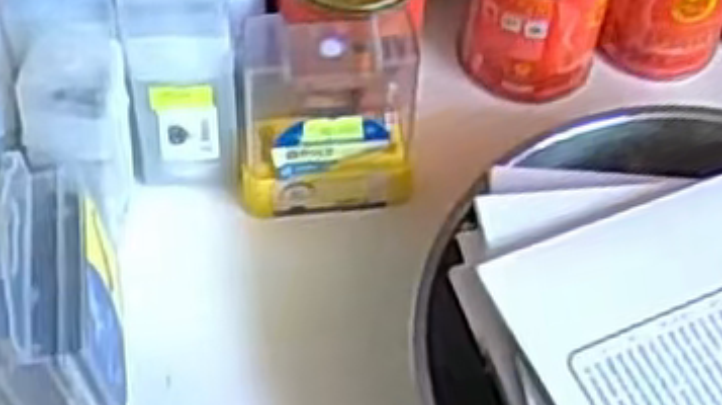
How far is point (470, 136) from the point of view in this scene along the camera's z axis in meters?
0.55

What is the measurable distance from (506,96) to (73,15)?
18.3 cm

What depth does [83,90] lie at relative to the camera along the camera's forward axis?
0.43 meters

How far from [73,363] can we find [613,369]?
0.16 m

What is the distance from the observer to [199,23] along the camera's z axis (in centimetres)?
45.4

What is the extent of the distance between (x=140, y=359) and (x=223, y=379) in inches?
1.15

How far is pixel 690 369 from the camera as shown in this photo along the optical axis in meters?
0.41

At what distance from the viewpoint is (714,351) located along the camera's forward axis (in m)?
0.42

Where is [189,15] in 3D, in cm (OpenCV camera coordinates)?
(-5.6, -6.2, 45.2)

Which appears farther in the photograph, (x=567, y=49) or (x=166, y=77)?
(x=567, y=49)

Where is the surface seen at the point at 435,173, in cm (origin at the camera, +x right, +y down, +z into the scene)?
(3.1, -1.2, 55.4)

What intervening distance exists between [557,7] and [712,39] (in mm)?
88

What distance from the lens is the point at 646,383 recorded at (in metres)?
0.41

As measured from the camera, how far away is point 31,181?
0.45 metres

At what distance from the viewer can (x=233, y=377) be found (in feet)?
1.55

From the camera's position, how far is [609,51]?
0.56 meters

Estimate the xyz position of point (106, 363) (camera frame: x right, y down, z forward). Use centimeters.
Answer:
(-7.9, 5.0, 43.5)

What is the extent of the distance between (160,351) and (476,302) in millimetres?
117

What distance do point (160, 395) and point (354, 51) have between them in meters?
0.13
